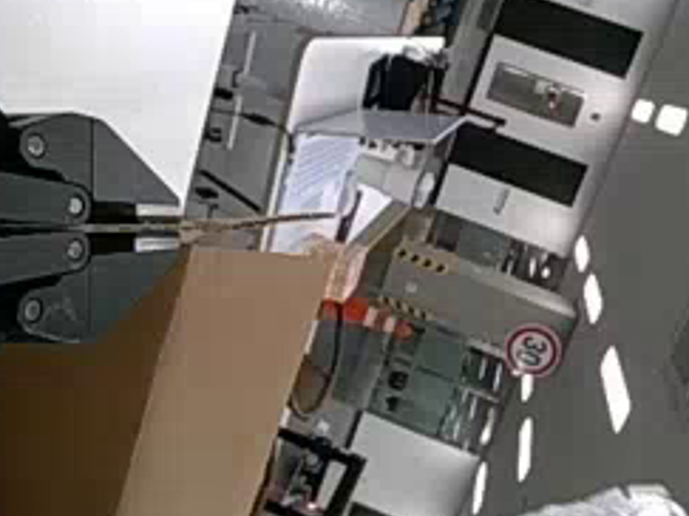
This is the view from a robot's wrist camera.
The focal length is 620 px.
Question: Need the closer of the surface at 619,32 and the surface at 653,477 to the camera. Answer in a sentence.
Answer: Measured from the camera, the closer of the surface at 619,32 and the surface at 653,477 is the surface at 653,477.

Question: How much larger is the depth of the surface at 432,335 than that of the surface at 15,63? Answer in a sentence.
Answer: The camera's distance to the surface at 432,335 is greater than its distance to the surface at 15,63 by 12.10 m.

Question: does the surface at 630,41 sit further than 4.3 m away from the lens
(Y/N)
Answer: Y.

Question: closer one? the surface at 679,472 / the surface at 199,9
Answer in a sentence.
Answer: Looking at the surface at 679,472 and the surface at 199,9, the camera sits closer to the surface at 199,9.

